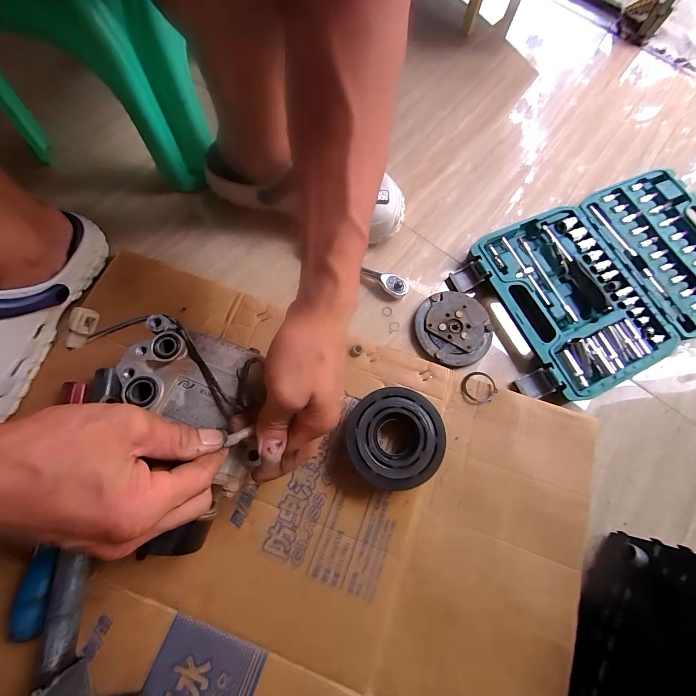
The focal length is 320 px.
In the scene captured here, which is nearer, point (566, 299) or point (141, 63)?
point (141, 63)

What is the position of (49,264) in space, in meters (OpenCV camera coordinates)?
(-0.315, -0.088, 0.349)

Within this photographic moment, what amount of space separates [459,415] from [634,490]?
218mm

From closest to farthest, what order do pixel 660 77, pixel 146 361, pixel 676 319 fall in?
1. pixel 146 361
2. pixel 676 319
3. pixel 660 77

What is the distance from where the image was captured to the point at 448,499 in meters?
0.35

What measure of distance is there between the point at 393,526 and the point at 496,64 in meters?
0.78

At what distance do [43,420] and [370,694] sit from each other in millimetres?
348

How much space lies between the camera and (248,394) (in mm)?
258

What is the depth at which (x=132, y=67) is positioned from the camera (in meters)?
0.35

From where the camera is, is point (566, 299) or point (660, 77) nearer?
point (566, 299)

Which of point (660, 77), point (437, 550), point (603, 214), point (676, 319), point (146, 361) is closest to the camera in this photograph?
point (146, 361)

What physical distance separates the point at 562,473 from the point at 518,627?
15.2 cm

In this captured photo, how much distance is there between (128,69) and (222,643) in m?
0.58

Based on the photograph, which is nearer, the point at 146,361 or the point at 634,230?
the point at 146,361

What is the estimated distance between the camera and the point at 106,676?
11.22 inches

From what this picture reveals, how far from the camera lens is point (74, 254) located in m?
0.39

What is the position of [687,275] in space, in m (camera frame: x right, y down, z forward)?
(0.458, -0.098, 0.431)

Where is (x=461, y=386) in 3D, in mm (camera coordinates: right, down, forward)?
(138, 47, 389)

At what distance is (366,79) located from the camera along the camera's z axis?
7.72 inches

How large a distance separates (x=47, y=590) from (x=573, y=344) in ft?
1.93

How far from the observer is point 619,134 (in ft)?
1.80

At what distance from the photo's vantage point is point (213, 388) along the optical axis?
10.22 inches

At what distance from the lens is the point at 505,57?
601mm
